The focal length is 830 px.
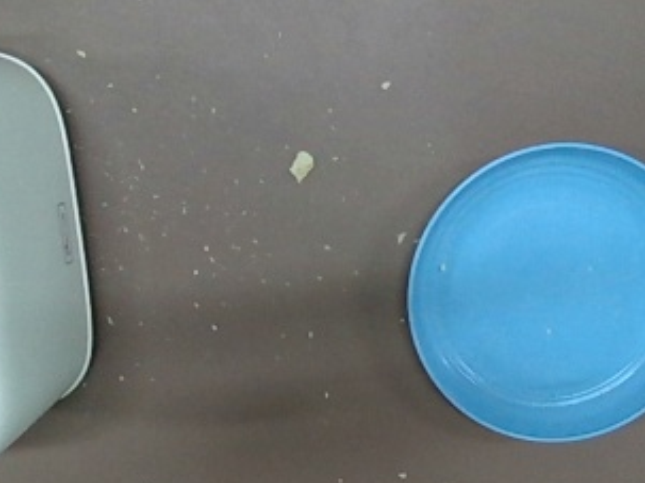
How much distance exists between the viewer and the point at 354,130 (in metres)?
0.54

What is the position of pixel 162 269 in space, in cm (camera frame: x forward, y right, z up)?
(55.5, -10.6, -1.9)

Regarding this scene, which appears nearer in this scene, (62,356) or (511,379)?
(62,356)

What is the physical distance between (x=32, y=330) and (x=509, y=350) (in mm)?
303

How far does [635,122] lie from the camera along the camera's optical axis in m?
0.54

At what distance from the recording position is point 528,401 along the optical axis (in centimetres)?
55.8

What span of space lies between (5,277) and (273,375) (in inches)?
8.11

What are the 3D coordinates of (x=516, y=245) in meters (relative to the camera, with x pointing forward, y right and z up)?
(0.544, 0.129, -0.003)

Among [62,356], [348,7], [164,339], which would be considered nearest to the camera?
[62,356]

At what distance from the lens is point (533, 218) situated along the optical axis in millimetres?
541

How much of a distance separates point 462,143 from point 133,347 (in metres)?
0.26

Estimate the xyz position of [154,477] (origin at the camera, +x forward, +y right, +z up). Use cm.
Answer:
(57.7, -11.7, -16.5)

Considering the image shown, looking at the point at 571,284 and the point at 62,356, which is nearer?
the point at 62,356

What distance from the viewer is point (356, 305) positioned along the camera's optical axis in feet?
1.83

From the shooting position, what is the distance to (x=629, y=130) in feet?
1.76

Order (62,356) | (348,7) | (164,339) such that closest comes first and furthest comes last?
(62,356) < (348,7) < (164,339)

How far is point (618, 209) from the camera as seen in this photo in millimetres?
536

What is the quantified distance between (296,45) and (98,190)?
0.16 m

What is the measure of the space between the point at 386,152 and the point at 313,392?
0.17 m

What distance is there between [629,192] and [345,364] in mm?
220

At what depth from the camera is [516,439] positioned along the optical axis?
56.9cm

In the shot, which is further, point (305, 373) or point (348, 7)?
point (305, 373)

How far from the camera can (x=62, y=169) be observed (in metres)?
0.52
